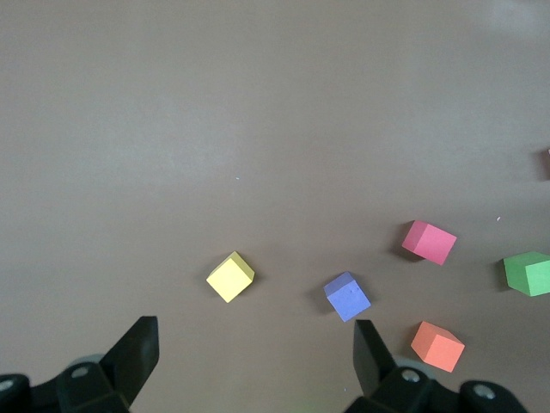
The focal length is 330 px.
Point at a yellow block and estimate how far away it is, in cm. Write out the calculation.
Pixel: (232, 275)
Opposite edges: (217, 290), (246, 263)
Size in the image = √((246 - 217)² + (290 - 263)²) = 40 px
Physical size ≈ 7.4 cm
Depth = focal length × physical size / size in the image = 330 × 7.4 / 40 = 61.0 cm
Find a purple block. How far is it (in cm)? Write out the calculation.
Pixel: (345, 292)
Opposite edges: (334, 279), (358, 314)
Size in the image = √((358 - 334)² + (314 - 279)²) = 42 px
Physical size ≈ 7.6 cm
Depth = focal length × physical size / size in the image = 330 × 7.6 / 42 = 59.7 cm
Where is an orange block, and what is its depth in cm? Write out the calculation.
Pixel: (436, 346)
Opposite edges: (429, 363), (445, 330)
Size in the image = √((445 - 429)² + (363 - 330)²) = 37 px
Physical size ≈ 7.2 cm
Depth = focal length × physical size / size in the image = 330 × 7.2 / 37 = 64.2 cm
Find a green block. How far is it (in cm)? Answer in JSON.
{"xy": [528, 270], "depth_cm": 60.8}
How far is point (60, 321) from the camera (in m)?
0.692
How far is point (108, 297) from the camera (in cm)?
68.6
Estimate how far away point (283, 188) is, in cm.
65.9
